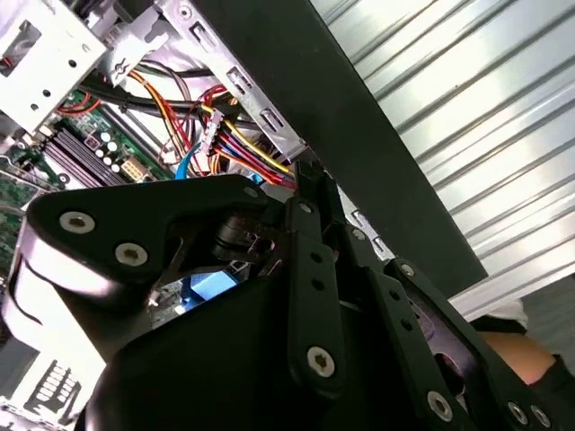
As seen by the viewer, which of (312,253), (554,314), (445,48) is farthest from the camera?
(554,314)

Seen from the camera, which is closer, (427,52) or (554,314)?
(427,52)

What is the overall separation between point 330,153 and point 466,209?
0.286 m

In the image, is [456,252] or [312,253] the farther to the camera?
[456,252]

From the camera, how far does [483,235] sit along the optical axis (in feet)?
1.334

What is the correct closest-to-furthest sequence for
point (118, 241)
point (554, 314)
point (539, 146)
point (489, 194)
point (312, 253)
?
1. point (118, 241)
2. point (312, 253)
3. point (539, 146)
4. point (489, 194)
5. point (554, 314)

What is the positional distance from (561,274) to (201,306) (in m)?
0.509

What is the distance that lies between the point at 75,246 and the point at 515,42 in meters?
0.367

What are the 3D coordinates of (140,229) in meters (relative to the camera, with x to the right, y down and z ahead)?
(-0.032, 0.003, 0.077)

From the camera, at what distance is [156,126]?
1.069ft

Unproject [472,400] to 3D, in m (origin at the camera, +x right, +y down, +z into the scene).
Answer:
(0.047, 0.047, 0.089)

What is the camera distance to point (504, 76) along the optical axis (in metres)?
0.316

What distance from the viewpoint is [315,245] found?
100 millimetres

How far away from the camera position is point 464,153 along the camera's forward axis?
1.168 feet

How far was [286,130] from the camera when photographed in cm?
16.4

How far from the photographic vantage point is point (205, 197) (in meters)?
0.099

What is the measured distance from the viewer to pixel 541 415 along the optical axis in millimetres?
83

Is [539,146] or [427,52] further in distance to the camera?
[539,146]

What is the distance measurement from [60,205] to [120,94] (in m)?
0.222

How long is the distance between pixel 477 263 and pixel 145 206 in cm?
18.7

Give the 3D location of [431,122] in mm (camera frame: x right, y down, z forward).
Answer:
(139, -87, 339)

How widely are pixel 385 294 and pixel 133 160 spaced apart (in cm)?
29.5

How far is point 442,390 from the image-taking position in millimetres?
72
